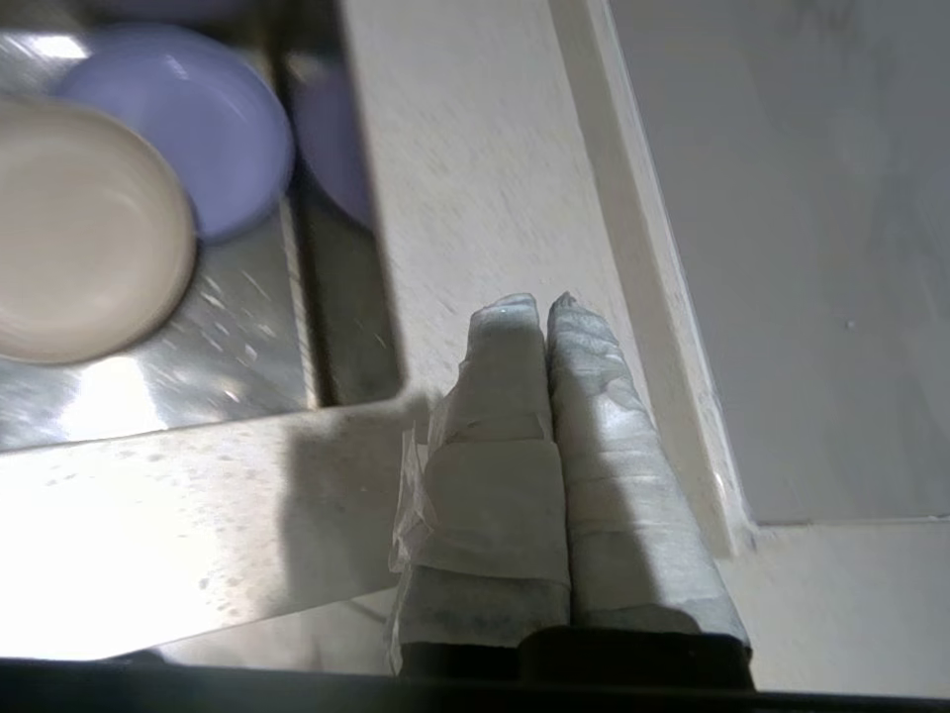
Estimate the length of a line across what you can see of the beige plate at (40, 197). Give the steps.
Real size: about 21.8 cm
Opposite edges: (37, 361), (42, 101)
Size in the image = sqrt((42 - 37)^2 + (361 - 101)^2) = 260 px
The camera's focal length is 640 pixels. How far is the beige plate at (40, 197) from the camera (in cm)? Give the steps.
Depth = focal length * real size / size in the image = 640 * 21.8 / 260 = 53.7 cm
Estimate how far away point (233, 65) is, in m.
0.605
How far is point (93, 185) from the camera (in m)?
0.526
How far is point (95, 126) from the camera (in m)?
0.531
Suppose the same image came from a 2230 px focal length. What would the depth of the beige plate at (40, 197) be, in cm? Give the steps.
Depth = focal length * real size / size in the image = 2230 * 21.8 / 260 = 187.0 cm
